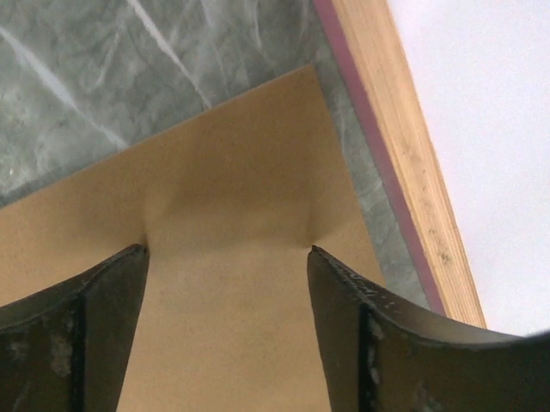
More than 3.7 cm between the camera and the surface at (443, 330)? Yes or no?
yes

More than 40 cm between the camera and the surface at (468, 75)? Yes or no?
no

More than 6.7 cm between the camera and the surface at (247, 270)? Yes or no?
yes

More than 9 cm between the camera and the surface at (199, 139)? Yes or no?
yes

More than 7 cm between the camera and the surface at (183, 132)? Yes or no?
yes

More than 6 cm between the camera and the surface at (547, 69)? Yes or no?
yes

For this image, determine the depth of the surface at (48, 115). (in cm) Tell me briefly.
Depth: 12.5 cm.

